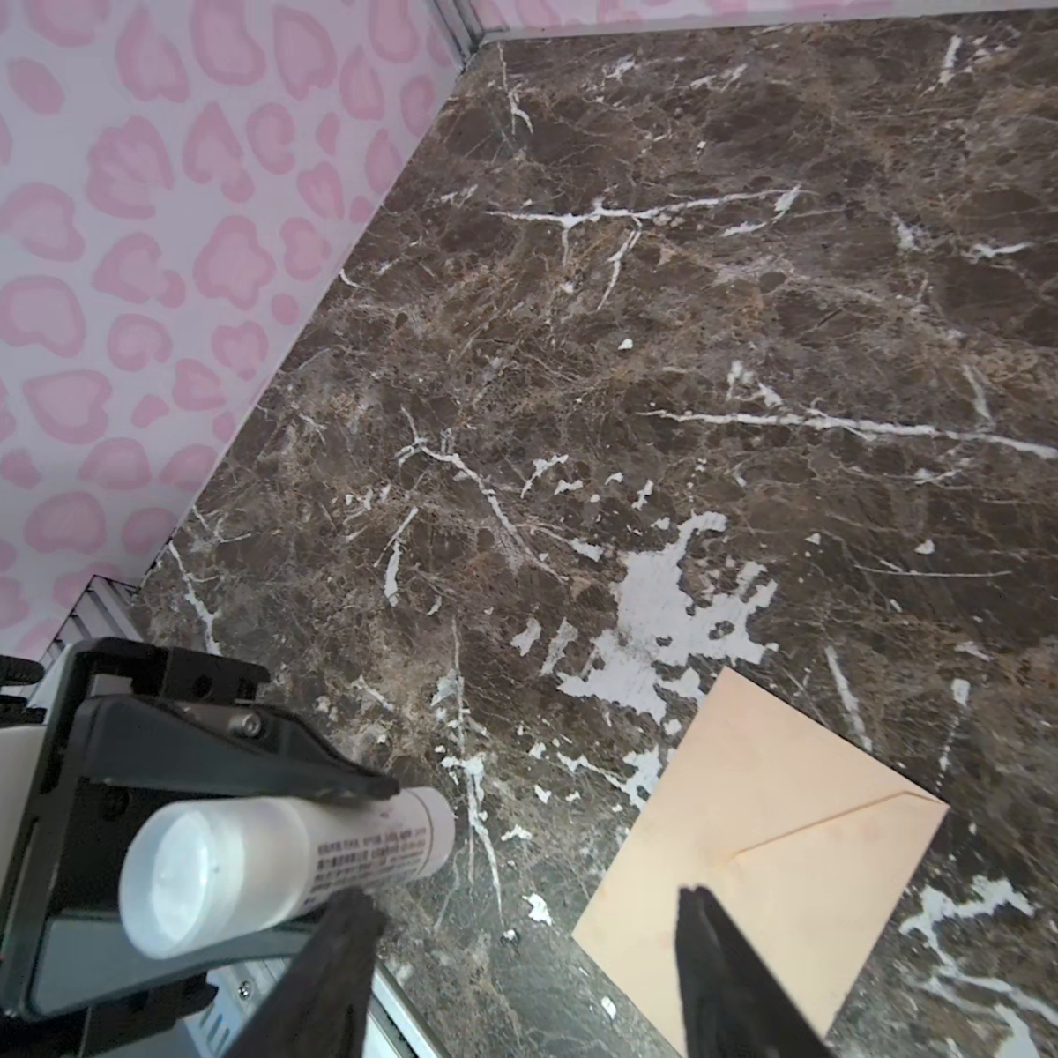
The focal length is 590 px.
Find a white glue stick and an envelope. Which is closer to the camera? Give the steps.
White glue stick: at (234, 865), depth ≈ 11.8 cm
Envelope: at (780, 821), depth ≈ 29.4 cm
Compare the depths: 11.8 < 29.4
Closer to the camera: white glue stick
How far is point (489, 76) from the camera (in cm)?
64.0
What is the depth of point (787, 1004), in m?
0.066
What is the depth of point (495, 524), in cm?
43.6
